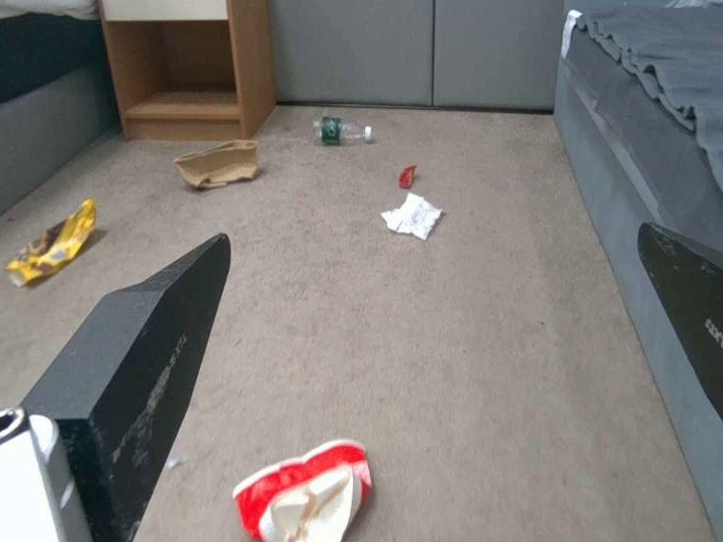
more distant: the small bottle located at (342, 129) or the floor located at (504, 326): the small bottle
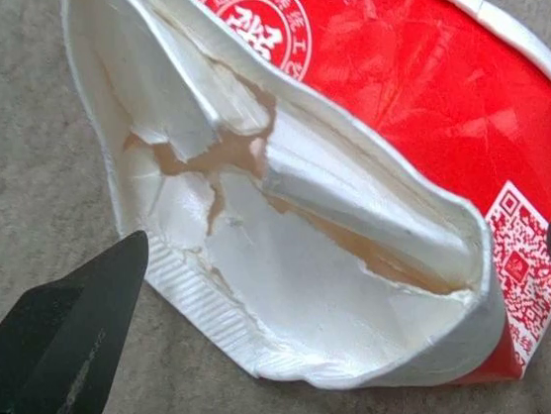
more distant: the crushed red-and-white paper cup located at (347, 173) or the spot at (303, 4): the spot at (303, 4)
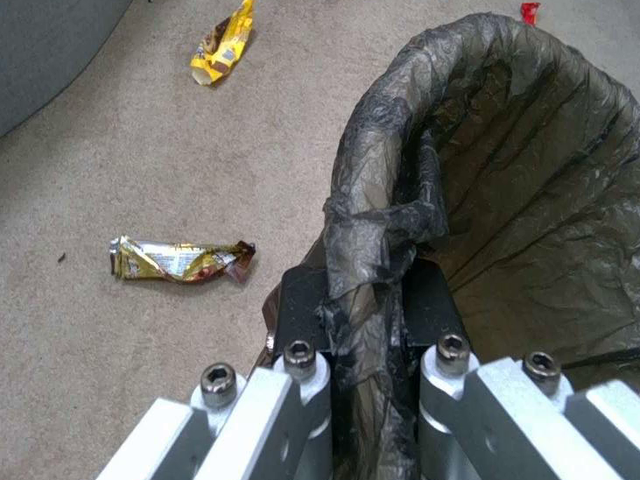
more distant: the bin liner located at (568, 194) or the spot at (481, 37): the bin liner located at (568, 194)
